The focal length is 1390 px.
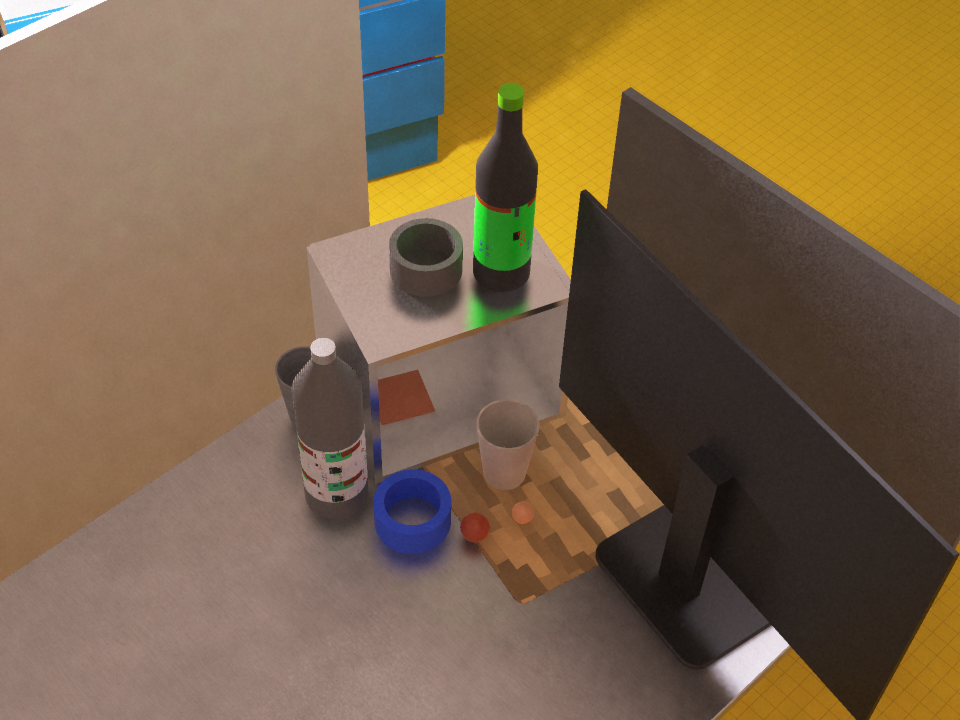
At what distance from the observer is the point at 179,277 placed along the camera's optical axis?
2.242 m

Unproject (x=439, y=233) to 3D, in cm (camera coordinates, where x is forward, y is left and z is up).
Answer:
(183.2, 5.3, 16.7)

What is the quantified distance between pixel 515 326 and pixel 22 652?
2.682 ft

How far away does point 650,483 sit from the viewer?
1806 mm

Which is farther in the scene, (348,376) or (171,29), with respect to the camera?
(171,29)

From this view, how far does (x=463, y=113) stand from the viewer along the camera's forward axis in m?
3.364

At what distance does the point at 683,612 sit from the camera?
1804 mm

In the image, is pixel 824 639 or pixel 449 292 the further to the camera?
pixel 449 292

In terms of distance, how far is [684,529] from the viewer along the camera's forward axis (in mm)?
1720

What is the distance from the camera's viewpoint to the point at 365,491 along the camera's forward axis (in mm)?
1898

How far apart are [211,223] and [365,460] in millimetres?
577

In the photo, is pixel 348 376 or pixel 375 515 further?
pixel 375 515

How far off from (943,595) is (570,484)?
972mm

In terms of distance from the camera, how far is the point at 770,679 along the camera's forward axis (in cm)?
242.3

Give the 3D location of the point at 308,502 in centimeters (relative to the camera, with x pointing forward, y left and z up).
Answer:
(189.9, 23.4, -19.5)

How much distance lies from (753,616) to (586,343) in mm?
416

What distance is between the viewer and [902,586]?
141.9 centimetres

